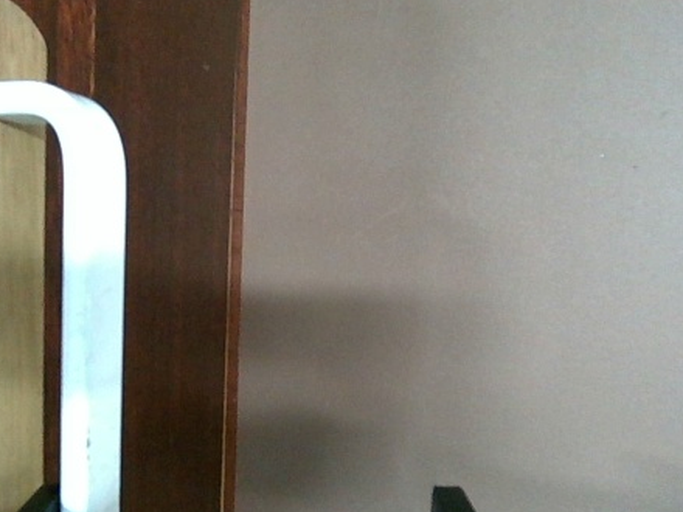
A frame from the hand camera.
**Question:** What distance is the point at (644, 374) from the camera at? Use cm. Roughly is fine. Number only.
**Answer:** 23

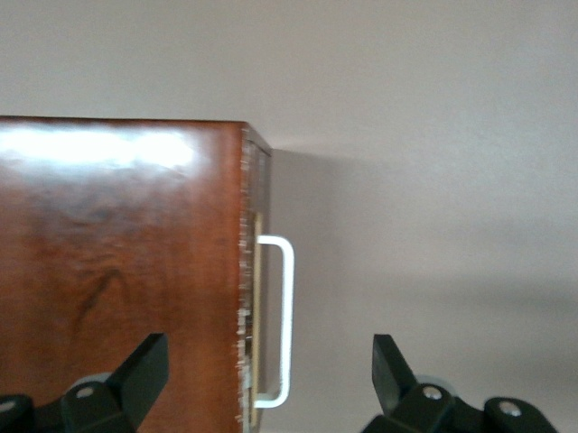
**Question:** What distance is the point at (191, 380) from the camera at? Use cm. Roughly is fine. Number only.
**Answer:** 27

